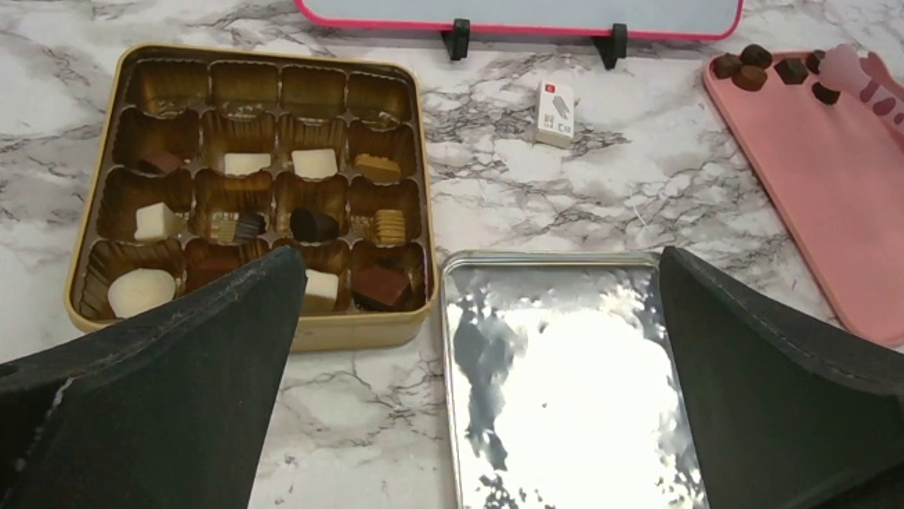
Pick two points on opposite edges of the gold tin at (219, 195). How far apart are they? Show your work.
Real size: about 18.1 cm
Endpoints: (93, 184), (430, 215)
Apparent size = sqrt((430 - 93)^2 + (215 - 184)^2) = 338 px
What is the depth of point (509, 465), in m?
0.35
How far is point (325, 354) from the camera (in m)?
0.36
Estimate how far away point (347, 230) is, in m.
0.37
